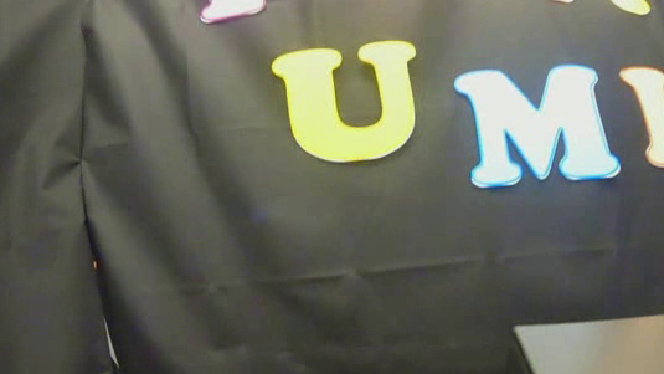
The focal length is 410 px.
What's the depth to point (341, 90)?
934 mm
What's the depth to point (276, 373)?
833 mm
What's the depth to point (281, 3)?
945 mm
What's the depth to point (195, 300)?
836 mm
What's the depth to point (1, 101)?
645 mm
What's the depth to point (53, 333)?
630 mm
